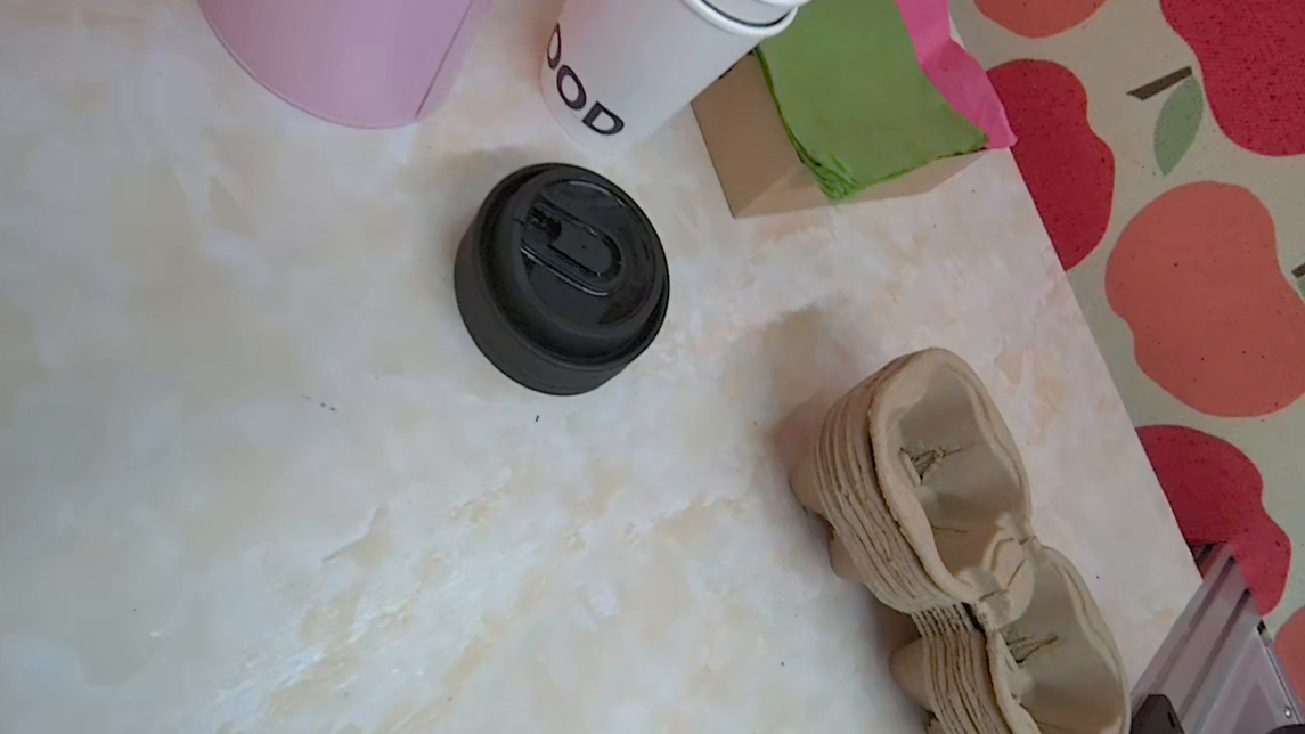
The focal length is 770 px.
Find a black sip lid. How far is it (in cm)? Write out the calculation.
Pixel: (560, 279)
Endpoints: (488, 194), (629, 361)
Apparent size = sqrt((629 - 488)^2 + (361 - 194)^2) = 219 px
Physical size ≈ 8.6 cm
Depth = focal length * physical size / apparent size = 770 * 8.6 / 219 = 30.2 cm
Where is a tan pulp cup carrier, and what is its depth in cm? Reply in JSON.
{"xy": [964, 559], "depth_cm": 36.5}
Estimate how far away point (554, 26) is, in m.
0.397
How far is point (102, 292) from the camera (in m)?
0.254
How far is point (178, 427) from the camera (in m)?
0.257
